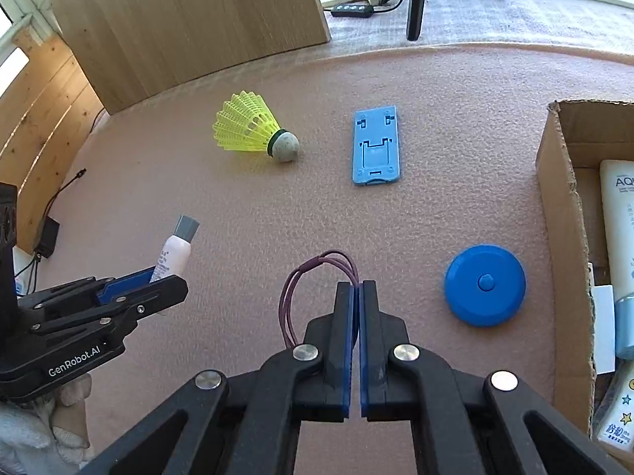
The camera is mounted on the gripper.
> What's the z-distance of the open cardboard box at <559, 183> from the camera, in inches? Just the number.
5.7
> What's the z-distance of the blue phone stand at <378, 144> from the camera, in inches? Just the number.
9.8
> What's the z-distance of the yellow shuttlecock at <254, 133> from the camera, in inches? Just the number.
10.2
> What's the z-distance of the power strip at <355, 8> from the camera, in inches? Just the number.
15.4
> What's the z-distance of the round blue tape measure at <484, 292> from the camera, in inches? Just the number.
6.5
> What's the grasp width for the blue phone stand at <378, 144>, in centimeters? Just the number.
3.8
